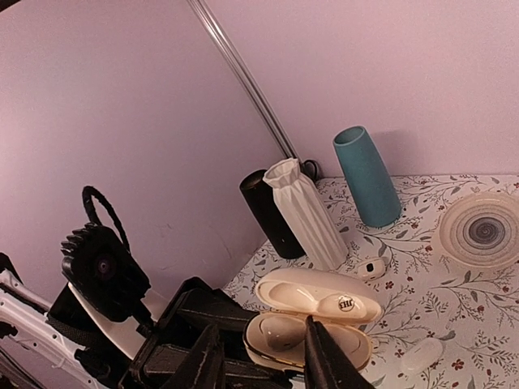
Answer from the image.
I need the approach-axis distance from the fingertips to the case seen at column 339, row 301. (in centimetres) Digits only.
0.9
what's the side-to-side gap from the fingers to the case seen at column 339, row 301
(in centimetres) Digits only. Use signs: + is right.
2.9
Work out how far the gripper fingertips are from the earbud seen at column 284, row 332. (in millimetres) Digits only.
10
